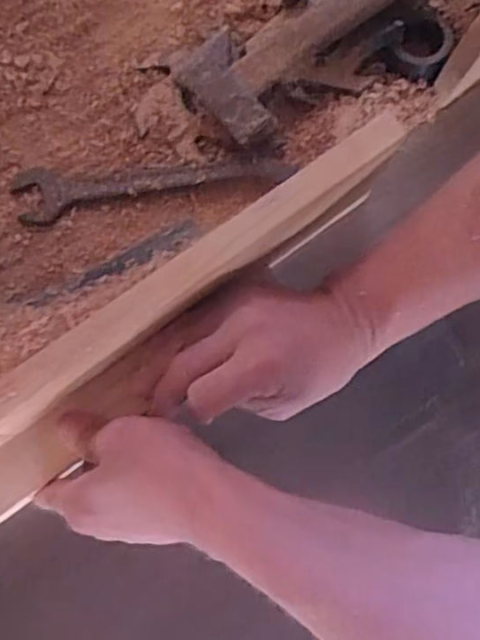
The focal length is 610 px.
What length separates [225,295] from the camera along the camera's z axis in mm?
386

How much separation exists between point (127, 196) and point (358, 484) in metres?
0.277

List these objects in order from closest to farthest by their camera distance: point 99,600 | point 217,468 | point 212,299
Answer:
point 217,468
point 212,299
point 99,600

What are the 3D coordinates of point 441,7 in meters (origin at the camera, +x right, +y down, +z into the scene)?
(0.163, -0.253, 0.478)

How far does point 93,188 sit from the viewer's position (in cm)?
46.5

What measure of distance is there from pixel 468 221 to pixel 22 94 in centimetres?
35.8

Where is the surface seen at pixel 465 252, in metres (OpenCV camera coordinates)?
(0.130, -0.040, 0.354)

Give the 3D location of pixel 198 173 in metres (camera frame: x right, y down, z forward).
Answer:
(-0.032, -0.115, 0.466)

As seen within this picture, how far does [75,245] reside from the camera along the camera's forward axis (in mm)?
469

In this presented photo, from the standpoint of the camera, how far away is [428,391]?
18.12 inches

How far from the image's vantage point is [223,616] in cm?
44.9

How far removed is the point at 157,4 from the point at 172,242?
26.5cm

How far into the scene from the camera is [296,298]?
0.386 meters

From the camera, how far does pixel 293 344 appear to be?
0.359m

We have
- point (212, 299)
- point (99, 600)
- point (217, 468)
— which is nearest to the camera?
point (217, 468)

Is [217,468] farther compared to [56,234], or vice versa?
[56,234]

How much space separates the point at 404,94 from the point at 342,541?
34.5cm

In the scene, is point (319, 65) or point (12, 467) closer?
point (12, 467)

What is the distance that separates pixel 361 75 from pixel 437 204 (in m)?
0.172

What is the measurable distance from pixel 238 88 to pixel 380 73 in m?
0.122

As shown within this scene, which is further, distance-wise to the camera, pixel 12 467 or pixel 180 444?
pixel 12 467

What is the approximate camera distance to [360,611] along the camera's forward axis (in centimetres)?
26.7

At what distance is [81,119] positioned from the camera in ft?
1.573
